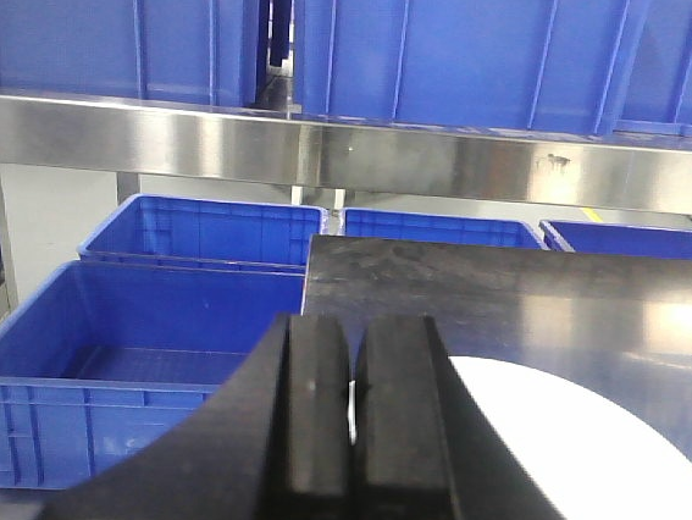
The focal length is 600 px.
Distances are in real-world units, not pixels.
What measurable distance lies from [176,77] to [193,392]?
374 millimetres

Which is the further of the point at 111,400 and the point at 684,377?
the point at 111,400

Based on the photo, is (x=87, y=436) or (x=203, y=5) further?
(x=87, y=436)

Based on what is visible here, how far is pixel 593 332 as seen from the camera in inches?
16.73

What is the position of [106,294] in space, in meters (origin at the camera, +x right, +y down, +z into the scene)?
(-0.402, 0.058, 1.011)

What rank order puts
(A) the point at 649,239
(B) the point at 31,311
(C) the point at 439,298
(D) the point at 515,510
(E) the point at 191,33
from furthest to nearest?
(A) the point at 649,239 → (B) the point at 31,311 → (E) the point at 191,33 → (C) the point at 439,298 → (D) the point at 515,510

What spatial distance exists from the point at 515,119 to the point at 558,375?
27.3cm

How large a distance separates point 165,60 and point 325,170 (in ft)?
0.55

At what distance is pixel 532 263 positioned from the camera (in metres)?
0.52

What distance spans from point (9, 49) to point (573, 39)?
0.49m

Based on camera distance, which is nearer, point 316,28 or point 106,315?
point 316,28

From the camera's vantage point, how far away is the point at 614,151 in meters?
0.54

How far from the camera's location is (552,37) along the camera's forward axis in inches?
21.00

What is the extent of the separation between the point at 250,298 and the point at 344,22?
1.967 feet

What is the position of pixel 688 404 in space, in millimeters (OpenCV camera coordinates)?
(202, 85, 368)

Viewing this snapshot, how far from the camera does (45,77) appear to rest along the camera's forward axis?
0.52 meters

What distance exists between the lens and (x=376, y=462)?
0.08 m

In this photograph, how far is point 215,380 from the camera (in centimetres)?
100.4

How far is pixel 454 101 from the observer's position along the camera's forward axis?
0.55m

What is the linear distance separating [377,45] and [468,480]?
19.82 inches

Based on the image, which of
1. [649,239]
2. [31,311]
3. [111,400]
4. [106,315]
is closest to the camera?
[111,400]

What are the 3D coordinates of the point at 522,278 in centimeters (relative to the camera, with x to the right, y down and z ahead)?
(14.2, 1.5, 49.0)

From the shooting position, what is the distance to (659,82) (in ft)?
2.09
